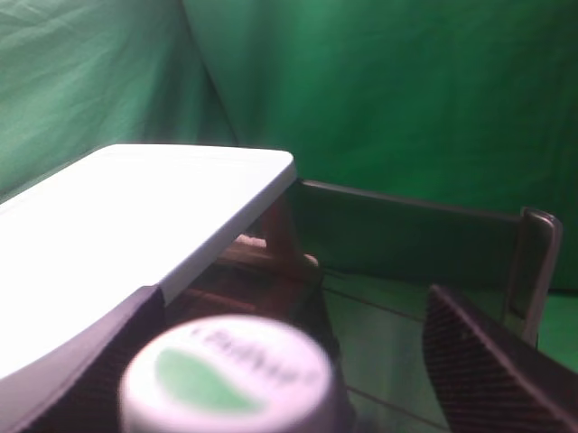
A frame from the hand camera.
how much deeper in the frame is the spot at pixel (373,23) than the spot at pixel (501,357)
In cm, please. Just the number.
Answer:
33.8
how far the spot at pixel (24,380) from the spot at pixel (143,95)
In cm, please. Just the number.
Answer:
47.8
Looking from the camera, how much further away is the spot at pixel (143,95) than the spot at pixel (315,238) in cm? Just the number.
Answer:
18.3
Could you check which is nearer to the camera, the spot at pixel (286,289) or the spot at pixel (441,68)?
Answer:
spot at pixel (286,289)
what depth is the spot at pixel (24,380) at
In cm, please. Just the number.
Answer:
7.5
